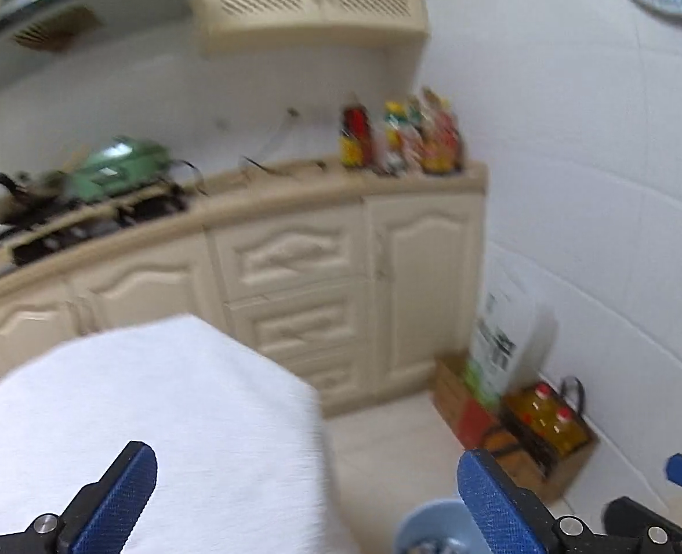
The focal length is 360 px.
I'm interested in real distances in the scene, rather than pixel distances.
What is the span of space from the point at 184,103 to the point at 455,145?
3.076 ft

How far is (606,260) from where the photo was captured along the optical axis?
663 mm

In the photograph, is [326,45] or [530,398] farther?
[326,45]

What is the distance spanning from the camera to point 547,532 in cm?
6.0

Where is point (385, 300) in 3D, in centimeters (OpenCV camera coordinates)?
(13.1, 6.8, 106.7)

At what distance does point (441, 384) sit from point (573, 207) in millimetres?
733

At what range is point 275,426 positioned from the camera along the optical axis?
301 millimetres

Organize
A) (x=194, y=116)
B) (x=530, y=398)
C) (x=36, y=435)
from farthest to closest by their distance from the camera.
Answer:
1. (x=194, y=116)
2. (x=530, y=398)
3. (x=36, y=435)

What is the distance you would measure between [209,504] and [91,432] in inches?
7.05

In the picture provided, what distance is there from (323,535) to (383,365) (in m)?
0.975

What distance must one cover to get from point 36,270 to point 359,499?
3.544 feet

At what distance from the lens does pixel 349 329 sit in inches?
41.86

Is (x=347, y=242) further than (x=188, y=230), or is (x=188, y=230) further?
(x=347, y=242)

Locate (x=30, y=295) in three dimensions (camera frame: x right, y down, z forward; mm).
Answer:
(-796, 5, 700)

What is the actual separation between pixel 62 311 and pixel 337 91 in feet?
3.996

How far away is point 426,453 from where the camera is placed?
1.045 m

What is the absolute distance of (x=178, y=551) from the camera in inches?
7.20

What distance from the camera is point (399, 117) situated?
3.468 ft

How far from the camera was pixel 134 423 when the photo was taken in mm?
308

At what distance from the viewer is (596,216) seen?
670 mm

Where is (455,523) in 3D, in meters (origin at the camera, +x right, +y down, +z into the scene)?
(0.268, 0.520, 0.642)

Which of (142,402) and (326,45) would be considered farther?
(326,45)

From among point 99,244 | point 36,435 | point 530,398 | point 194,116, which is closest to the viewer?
point 36,435
